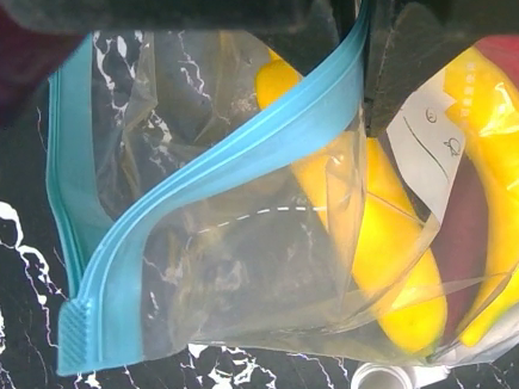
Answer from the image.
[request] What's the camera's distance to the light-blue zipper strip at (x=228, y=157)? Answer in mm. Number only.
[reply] 108
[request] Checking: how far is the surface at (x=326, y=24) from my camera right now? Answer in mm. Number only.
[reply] 72
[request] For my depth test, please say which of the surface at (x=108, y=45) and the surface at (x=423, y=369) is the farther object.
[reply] surface at (x=108, y=45)
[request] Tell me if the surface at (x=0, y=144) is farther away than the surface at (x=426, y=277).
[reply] Yep
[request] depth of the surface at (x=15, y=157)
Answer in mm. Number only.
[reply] 404
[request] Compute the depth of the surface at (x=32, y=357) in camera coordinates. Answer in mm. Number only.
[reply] 411
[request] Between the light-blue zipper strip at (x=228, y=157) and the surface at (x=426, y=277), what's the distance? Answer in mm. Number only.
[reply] 136
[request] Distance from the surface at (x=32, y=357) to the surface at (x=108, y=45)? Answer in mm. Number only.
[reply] 232
